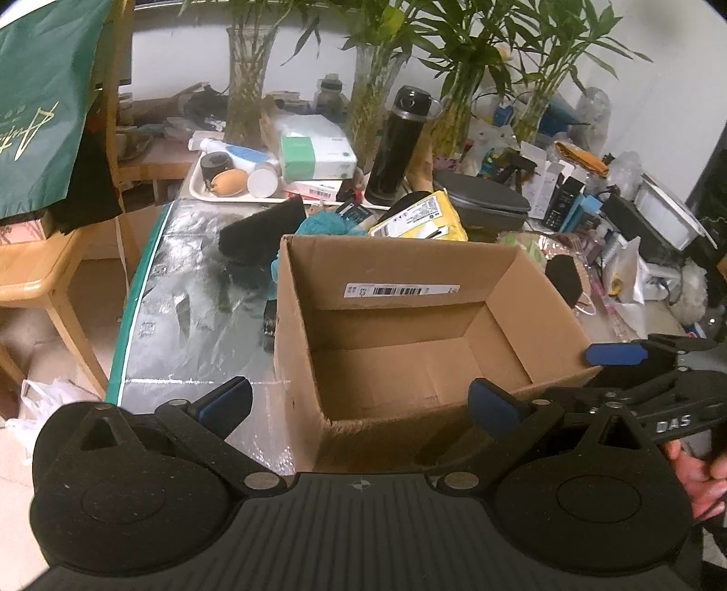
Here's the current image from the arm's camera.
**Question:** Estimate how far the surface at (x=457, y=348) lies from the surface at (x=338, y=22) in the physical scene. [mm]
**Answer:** The distance is about 1111 mm.

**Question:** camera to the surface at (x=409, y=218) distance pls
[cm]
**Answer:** That's 45.3 cm.

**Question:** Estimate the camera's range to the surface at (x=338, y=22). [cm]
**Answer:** I'd say 85.0 cm.

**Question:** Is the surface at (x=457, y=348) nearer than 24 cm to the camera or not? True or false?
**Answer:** false

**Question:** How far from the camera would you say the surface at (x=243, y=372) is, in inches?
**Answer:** 13.8 in, roughly.

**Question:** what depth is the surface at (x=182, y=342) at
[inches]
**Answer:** The camera is 13.9 in from the surface at (x=182, y=342).

